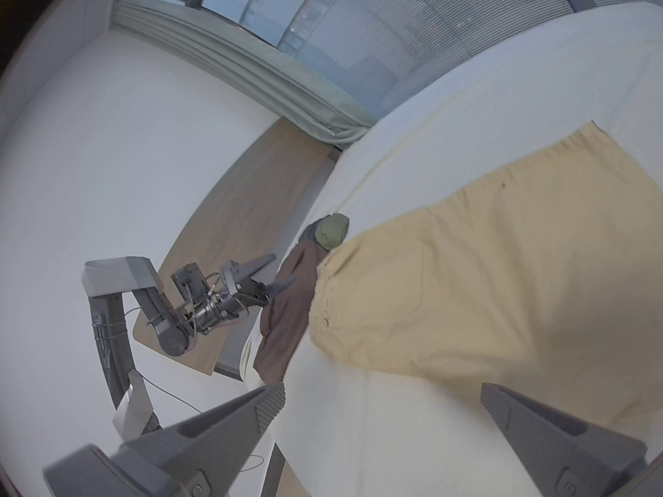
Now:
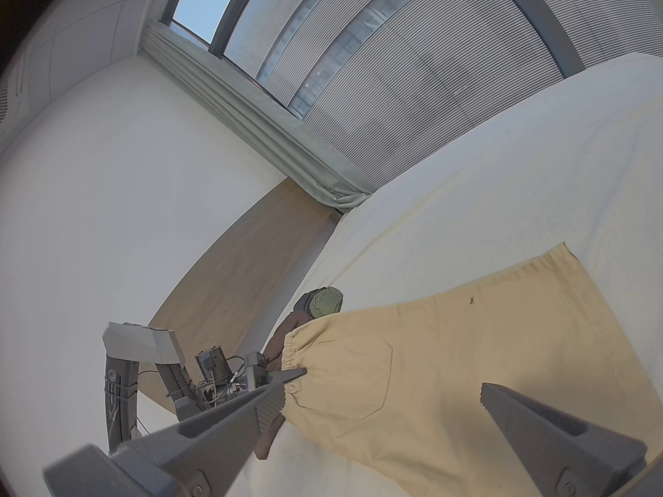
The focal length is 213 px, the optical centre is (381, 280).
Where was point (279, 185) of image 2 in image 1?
[273, 125]
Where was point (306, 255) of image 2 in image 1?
[307, 194]
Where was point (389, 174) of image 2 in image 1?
[390, 106]
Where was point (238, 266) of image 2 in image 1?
[238, 210]
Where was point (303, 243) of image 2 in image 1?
[303, 182]
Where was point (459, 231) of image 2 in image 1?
[470, 137]
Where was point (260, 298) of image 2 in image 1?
[264, 239]
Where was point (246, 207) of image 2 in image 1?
[241, 152]
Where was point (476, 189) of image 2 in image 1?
[486, 101]
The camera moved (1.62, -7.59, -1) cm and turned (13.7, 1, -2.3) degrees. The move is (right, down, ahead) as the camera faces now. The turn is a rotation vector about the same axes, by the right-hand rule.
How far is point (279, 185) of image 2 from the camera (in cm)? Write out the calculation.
In image 1: (273, 125)
Lens distortion: too large to triangulate
Depth by eye: about 119.8 cm
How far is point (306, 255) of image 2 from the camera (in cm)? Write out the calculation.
In image 1: (307, 194)
Lens distortion: small
Corrected for the turn = (307, 194) rotated by (-13.7, -1, 2.3) degrees = (310, 246)
Parallax in y = 246 - 255 = -9 px, too small to triangulate
Depth by eye: about 119.1 cm
